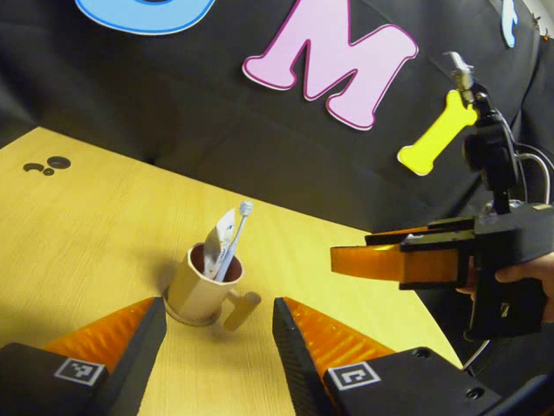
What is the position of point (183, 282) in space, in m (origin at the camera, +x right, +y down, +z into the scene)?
(-0.110, 0.106, 0.316)

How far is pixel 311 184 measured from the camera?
75.5cm

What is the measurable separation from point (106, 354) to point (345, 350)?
9.5 cm

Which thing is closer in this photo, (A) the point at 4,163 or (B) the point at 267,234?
(A) the point at 4,163

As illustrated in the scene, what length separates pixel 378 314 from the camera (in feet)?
1.932

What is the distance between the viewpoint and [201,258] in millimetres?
344

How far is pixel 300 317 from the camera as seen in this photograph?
0.132 meters

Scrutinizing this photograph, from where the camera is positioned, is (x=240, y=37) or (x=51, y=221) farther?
(x=240, y=37)

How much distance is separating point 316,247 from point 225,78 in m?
0.506

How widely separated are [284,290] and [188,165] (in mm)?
406

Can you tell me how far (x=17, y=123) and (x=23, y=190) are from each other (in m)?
0.290

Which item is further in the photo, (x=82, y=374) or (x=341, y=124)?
(x=341, y=124)

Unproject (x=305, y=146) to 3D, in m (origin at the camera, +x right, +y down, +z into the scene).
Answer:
(0.073, -0.168, 0.664)

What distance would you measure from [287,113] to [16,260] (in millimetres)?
604

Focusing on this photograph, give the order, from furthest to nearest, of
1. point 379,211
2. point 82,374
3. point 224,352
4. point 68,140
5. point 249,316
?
point 379,211 > point 68,140 > point 249,316 > point 224,352 > point 82,374

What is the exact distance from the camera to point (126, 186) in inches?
20.47

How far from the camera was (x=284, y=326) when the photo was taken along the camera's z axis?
0.417ft

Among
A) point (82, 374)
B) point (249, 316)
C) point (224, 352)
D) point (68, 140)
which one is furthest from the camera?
point (68, 140)

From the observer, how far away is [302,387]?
3.32 inches

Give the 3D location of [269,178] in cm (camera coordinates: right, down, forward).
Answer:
(-2.0, -8.5, 71.8)

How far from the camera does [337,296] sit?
0.577 metres

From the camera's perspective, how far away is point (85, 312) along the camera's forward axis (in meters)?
0.258

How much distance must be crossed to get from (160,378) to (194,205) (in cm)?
43.1
